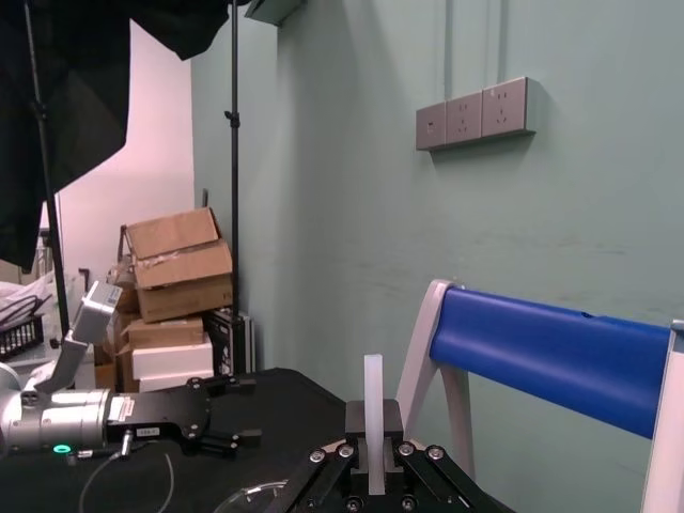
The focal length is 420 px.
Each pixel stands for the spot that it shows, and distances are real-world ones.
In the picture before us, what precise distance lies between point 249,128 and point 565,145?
139.0 cm

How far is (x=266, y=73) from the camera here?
1609 millimetres

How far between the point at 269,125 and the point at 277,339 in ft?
2.724

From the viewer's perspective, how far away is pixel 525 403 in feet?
2.490

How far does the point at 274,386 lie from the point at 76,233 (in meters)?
2.073

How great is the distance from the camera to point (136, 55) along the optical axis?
235.2 cm

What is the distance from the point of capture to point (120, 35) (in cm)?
116.3

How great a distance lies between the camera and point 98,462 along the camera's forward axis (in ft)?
1.812

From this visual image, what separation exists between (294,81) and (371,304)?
32.25 inches

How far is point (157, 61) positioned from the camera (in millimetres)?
2408

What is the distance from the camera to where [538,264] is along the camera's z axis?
72.8 cm

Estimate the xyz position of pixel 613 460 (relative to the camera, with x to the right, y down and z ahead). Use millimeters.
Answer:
(409, 301, 637)

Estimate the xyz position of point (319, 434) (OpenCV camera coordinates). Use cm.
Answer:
(-4.2, 26.3, 64.3)

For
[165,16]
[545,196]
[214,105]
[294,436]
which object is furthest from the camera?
[214,105]

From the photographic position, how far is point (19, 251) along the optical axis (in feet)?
3.667

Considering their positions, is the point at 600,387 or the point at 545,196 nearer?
the point at 600,387

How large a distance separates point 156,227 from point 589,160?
64.35 inches

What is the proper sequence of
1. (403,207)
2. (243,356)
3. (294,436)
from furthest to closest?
(243,356) → (403,207) → (294,436)

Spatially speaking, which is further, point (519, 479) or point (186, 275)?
point (186, 275)

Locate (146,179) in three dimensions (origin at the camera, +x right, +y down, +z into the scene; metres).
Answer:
(-1.167, -0.494, 2.453)

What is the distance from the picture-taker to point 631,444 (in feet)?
2.026

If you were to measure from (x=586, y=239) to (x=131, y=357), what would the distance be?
5.560 feet

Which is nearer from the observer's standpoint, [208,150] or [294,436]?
[294,436]
